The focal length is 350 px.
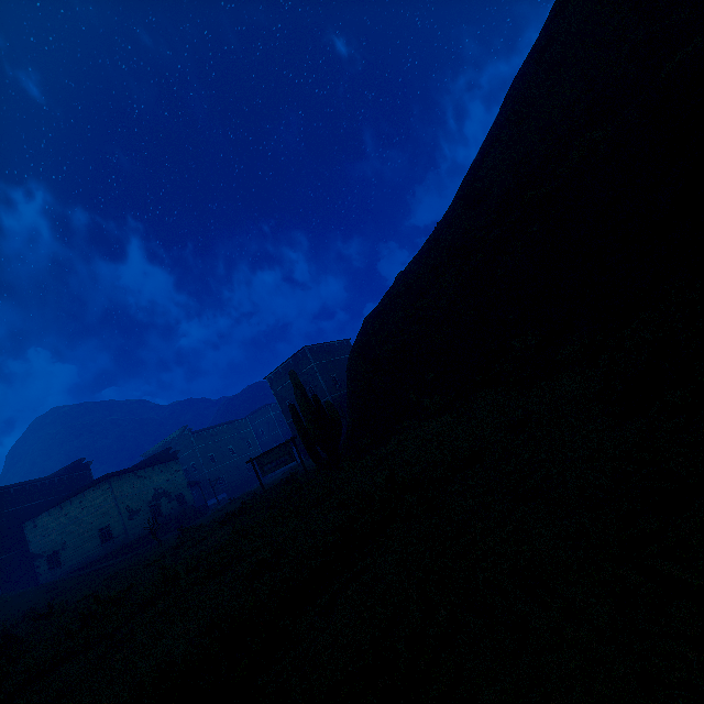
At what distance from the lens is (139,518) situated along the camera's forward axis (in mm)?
33719

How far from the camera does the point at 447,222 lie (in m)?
15.1

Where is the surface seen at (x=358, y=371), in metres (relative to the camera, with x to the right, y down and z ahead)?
(0.27, 0.86, 15.64)

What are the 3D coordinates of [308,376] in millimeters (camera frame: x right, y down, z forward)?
(-4822, 2747, 39062)

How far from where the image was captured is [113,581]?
14.6m

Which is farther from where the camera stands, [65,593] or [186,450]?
[186,450]

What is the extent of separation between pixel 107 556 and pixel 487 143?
4257 cm

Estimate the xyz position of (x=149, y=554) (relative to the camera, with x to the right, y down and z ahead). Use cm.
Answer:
(-1113, 1113, 1930)

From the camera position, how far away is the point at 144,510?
1366 inches

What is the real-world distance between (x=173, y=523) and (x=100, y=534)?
6.03 metres

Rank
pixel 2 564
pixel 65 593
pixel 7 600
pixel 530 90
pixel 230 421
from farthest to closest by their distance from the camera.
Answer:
pixel 230 421 > pixel 2 564 > pixel 7 600 > pixel 65 593 > pixel 530 90

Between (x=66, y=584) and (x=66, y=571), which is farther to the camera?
(x=66, y=571)

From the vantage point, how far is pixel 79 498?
1300 inches

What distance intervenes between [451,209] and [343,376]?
2773 cm

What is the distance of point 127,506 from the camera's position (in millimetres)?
33156

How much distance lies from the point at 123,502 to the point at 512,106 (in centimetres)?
4119

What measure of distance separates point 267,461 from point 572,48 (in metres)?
22.7

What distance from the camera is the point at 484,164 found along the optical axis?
1415 centimetres

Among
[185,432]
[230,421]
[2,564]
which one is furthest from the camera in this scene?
[230,421]

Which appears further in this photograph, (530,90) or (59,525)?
(59,525)

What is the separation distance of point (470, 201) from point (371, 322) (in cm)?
651

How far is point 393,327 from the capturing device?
14.7 meters

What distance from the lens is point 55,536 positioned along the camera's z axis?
3300cm
